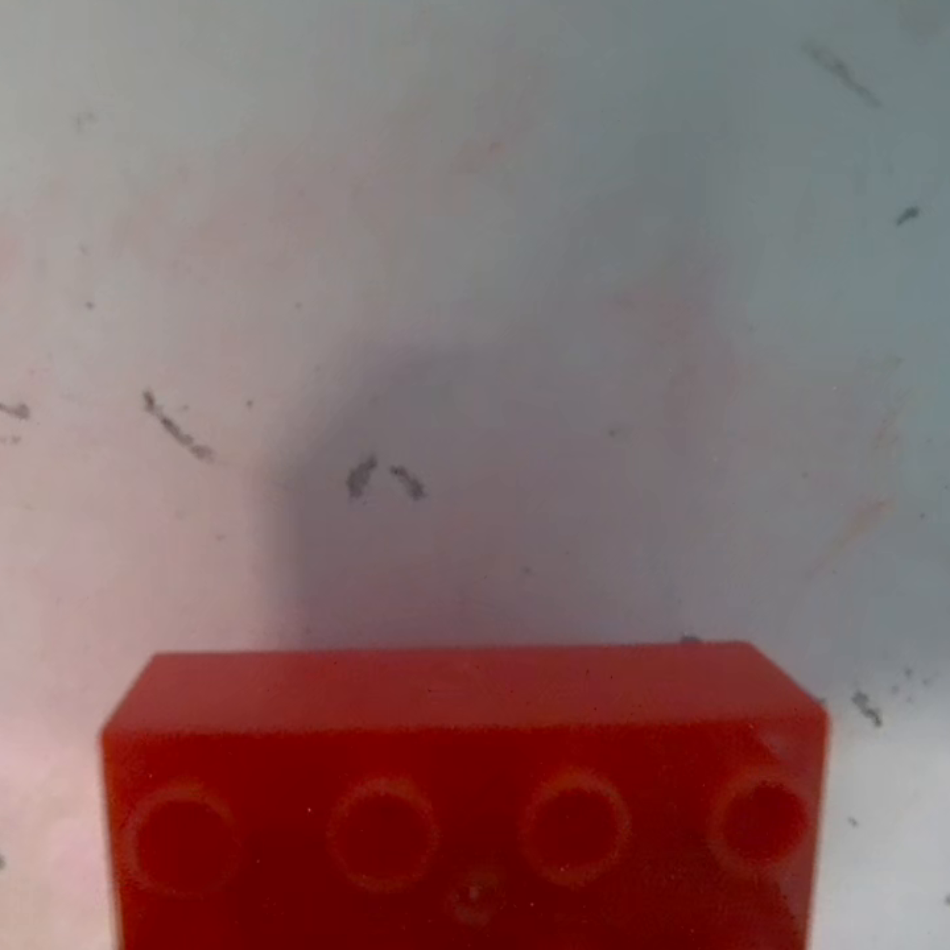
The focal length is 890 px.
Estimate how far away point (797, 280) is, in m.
0.11
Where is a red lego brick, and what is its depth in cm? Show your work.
Position in the image: (445, 855)
Endpoints: (113, 867), (814, 853)
Apparent size = sqrt((814 - 113)**2 + (867 - 853)**2) = 701 px
True size ~ 5.7 cm
Distance from the camera = focal length * true size / apparent size = 890 * 5.7 / 701 = 7.2 cm
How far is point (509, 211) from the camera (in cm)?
10.3
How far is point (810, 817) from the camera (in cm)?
7.8
